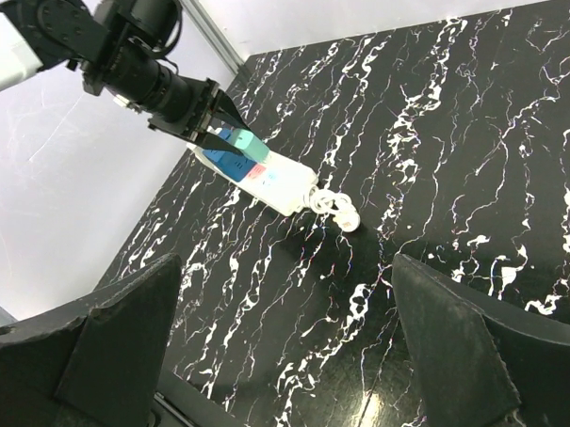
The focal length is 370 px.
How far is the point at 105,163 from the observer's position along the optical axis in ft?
2.553

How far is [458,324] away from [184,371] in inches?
19.44

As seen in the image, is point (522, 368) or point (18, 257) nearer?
point (522, 368)

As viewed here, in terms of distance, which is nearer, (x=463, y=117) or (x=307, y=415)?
(x=307, y=415)

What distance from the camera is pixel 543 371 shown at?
6.1 centimetres

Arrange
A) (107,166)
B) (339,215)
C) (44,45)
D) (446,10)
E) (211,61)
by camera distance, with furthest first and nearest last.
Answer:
(211,61) > (107,166) > (446,10) > (339,215) > (44,45)

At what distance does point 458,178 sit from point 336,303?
217mm

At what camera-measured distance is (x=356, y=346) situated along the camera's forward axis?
407mm

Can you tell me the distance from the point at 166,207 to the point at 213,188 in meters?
0.122

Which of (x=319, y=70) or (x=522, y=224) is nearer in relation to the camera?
(x=522, y=224)

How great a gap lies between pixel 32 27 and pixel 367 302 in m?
0.429

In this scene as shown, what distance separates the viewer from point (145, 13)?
38.8 centimetres

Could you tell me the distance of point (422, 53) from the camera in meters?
0.619

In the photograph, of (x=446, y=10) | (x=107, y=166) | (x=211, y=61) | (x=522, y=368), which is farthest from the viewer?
(x=211, y=61)

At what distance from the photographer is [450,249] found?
41.2 cm

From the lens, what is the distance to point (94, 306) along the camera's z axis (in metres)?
0.093

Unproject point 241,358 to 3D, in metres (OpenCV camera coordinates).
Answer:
(-0.056, 0.188, 0.474)

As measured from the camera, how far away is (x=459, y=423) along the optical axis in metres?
0.091

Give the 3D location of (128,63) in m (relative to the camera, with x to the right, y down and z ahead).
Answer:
(-0.165, -0.158, 0.389)

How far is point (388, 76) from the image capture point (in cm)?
63.0

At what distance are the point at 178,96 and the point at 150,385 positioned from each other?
1.295 ft

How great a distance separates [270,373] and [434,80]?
489 millimetres

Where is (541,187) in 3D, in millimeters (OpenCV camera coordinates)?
(282, -28, 398)
